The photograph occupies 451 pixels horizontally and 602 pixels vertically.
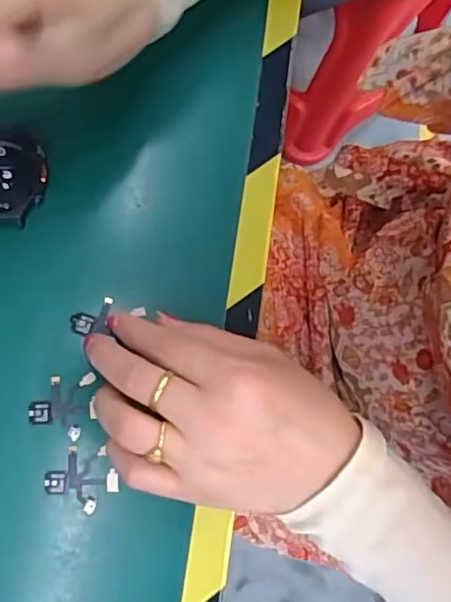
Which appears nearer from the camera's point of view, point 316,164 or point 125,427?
point 125,427

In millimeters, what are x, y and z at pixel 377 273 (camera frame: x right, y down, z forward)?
(105, -19, 439)

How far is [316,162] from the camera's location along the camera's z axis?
116.9 centimetres

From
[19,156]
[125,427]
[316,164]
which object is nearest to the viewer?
[125,427]

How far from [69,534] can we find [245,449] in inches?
3.85

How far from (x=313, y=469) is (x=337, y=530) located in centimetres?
3.1

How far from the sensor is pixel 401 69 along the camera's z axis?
0.293 meters

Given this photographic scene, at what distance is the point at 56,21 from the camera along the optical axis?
0.214m

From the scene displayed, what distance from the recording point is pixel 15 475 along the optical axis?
0.862 feet

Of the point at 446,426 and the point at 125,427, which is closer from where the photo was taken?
the point at 125,427

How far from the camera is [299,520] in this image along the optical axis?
267 millimetres

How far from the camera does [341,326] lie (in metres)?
0.443

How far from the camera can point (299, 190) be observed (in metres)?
0.492

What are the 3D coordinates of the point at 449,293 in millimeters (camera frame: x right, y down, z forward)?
(99, -3, 281)

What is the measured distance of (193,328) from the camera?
279 mm

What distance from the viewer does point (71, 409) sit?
0.275 meters

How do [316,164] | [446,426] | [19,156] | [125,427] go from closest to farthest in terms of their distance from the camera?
[125,427] → [19,156] → [446,426] → [316,164]

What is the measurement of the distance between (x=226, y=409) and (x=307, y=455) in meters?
0.043

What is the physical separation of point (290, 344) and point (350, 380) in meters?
0.050

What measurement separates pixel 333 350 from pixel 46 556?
26.6cm

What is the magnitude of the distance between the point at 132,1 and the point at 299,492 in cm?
22.4

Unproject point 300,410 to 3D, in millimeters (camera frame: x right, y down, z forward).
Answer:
(30, 47, 253)
